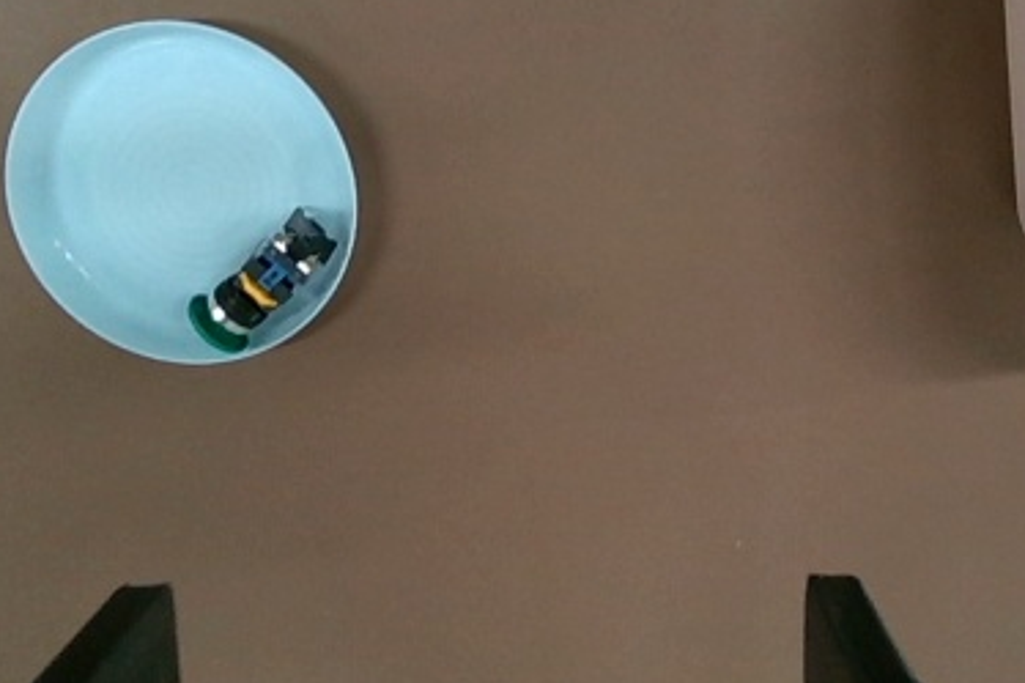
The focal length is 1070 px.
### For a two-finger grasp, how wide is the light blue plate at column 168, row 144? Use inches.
roughly 7 in

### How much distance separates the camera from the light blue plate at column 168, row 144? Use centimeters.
roughly 56 cm

